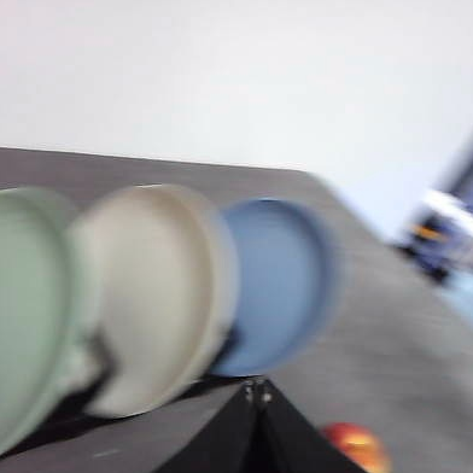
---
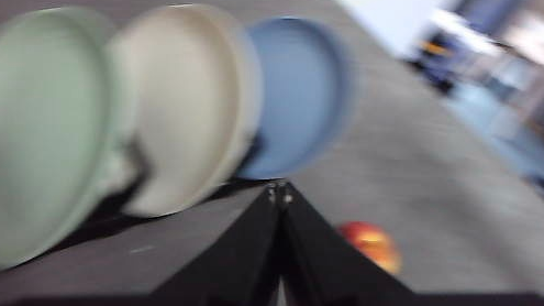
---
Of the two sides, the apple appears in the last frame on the right.
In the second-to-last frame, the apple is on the right.
